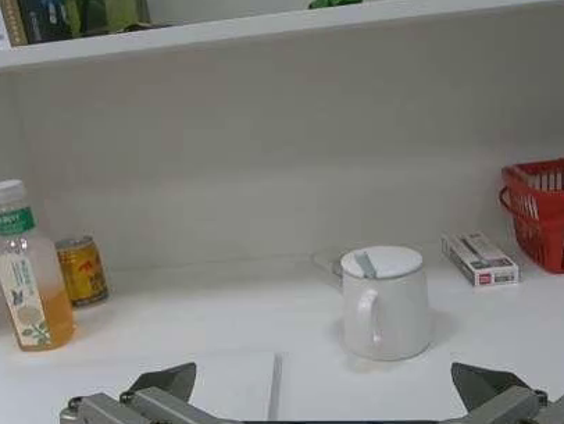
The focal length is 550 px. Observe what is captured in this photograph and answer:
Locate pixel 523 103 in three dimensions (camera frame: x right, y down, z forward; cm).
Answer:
(35.2, -15.8, 79.9)

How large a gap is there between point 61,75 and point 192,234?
0.305 meters

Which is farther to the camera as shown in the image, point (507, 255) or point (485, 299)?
point (507, 255)

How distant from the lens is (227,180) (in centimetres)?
86.2

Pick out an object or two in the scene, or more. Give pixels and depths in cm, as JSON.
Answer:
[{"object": "white mug", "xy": [385, 302], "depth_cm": 52.8}]

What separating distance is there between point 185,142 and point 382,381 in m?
0.494

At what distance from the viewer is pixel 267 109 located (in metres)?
0.827

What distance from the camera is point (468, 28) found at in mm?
777

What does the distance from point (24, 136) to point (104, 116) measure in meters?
0.131

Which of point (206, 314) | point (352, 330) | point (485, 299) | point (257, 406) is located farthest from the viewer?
point (206, 314)

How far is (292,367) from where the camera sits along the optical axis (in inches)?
21.95

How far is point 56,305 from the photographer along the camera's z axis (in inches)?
26.09

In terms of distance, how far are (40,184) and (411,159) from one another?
22.97 inches

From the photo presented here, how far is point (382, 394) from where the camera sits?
1.617 ft

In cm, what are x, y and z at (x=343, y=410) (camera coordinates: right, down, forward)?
(5.5, 17.7, 47.6)

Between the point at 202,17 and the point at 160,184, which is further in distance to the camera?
the point at 160,184

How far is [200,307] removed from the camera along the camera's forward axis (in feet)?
2.396

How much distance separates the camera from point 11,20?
2.082 ft
